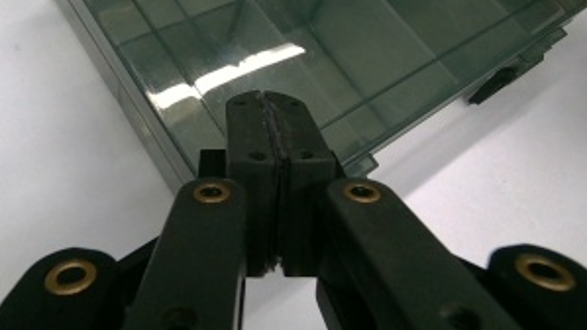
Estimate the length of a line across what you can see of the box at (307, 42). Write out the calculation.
Actual span ≈ 19.1 cm
Edges: (81, 42), (556, 42)
Span in the image = 556 - 81 = 475 px
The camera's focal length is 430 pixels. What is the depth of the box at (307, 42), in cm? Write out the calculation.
Distance from the camera = focal length · actual span / span in the image = 430 · 19.1 / 475 = 17.3 cm
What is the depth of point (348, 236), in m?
0.066
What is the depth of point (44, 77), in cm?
16.2
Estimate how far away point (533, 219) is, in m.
0.182
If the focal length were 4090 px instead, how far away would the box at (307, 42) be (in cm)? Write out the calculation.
Distance from the camera = focal length · actual span / span in the image = 4090 · 19.1 / 475 = 164.5 cm
